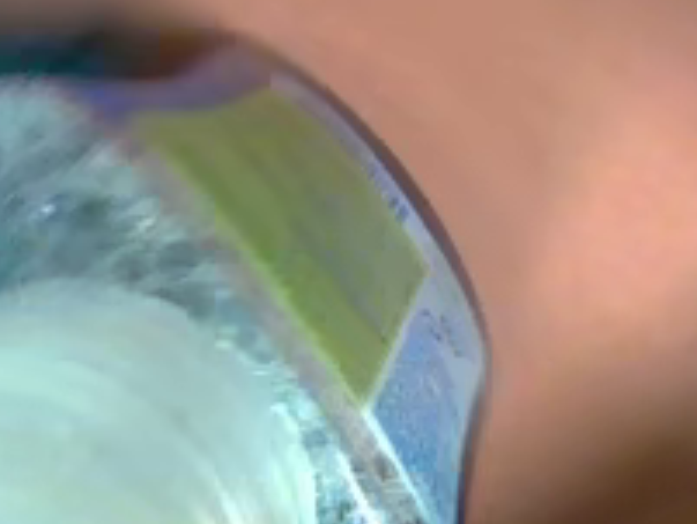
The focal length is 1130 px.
Question: Give me the direct distance from pixel (442, 220) to pixel (46, 130).
A) 0.06 m
B) 0.10 m
Answer: B)

Question: In terms of distance from the camera, does pixel (334, 15) exceed pixel (67, 265)?
A) Yes
B) No
Answer: A)

Question: Pixel (199, 442) — depth?
A) 0.07 m
B) 0.10 m
C) 0.04 m
Answer: B)

Question: Determine whether pixel (442, 220) or pixel (46, 130) is closer to the camera.
A) pixel (442, 220)
B) pixel (46, 130)
Answer: B)

Question: depth check: pixel (351, 480) vs pixel (587, 78), which is farther
A) pixel (587, 78)
B) pixel (351, 480)
Answer: A)

Question: Please compute the straight-line distance between pixel (587, 78) and pixel (334, 15).
A) 0.08 m
B) 0.05 m
Answer: B)

